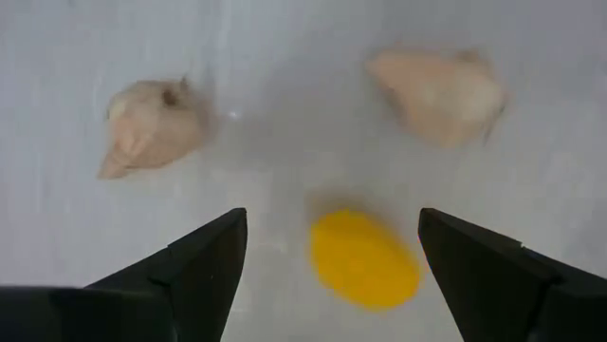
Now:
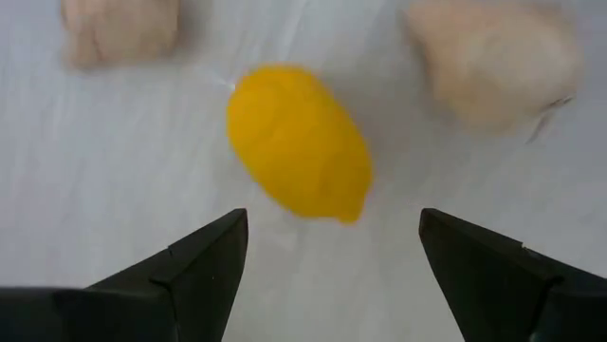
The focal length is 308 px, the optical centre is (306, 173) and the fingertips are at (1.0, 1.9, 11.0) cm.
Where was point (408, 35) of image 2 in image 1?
[375, 81]
